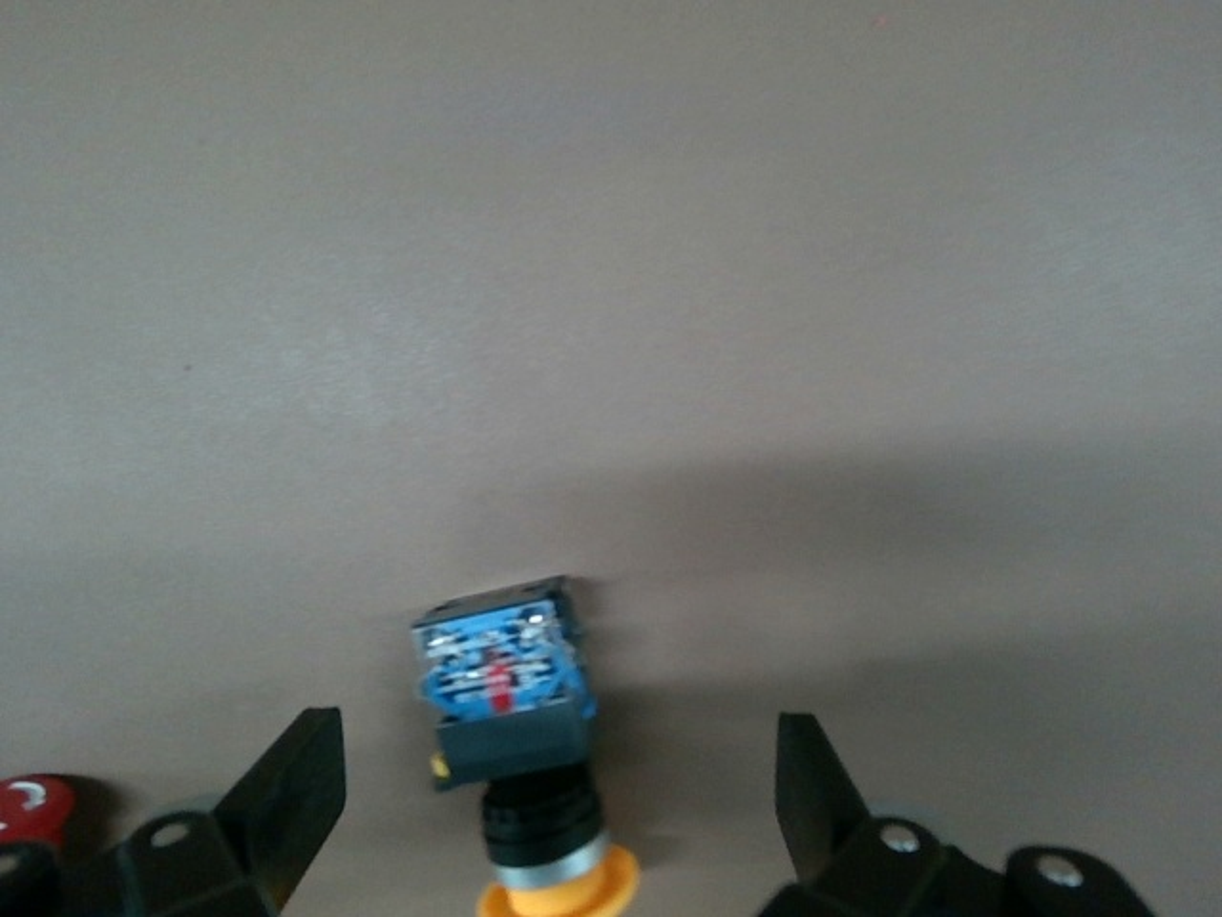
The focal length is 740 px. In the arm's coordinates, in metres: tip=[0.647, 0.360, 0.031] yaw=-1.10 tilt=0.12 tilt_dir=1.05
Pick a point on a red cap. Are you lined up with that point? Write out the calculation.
Red cap: pixel (35, 803)
Spot straight below the gripper: (569, 722)
Offset right in the image ≈ -0.143 m
Offset up in the image ≈ -0.028 m
Image right, in the arm's axes = (cos(yaw), sin(yaw)) = (cos(-1.10), sin(-1.10)) = (0.454, -0.891)
Image up, in the arm's axes = (-sin(yaw), cos(yaw)) = (0.891, 0.454)
Move = offset right × image right + offset up × image up = -0.143 × (0.454, -0.891) + (-0.028) × (0.891, 0.454) = (-0.090, 0.115) m
Target = tip + move = (0.647, 0.360) + (-0.090, 0.115) = (0.557, 0.475) m
Distance to move = √((-0.090)² + 0.115²) = 0.146 m
Lined up (within 0.02 m)? 0.146 ≥ 0.02, so no
